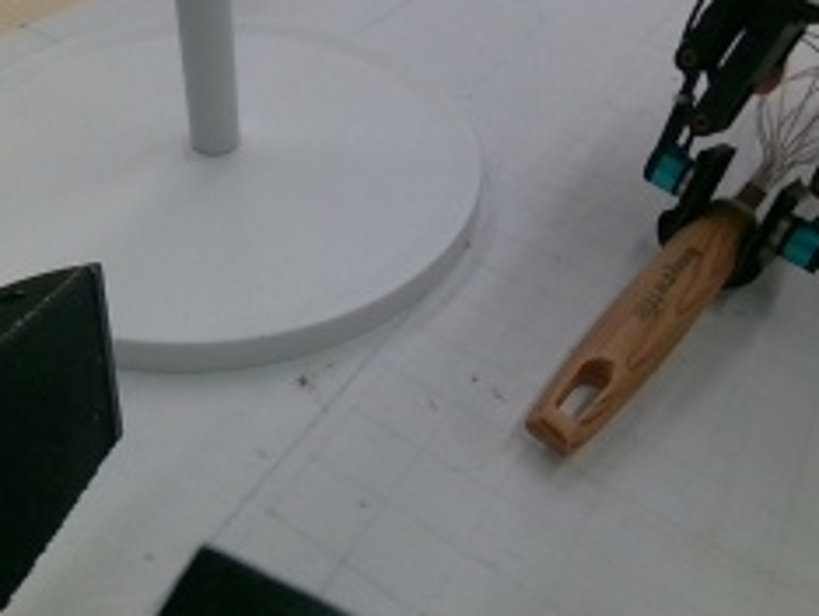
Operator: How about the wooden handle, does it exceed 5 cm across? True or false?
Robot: False.
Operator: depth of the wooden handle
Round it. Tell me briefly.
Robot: I'd estimate 23 cm.
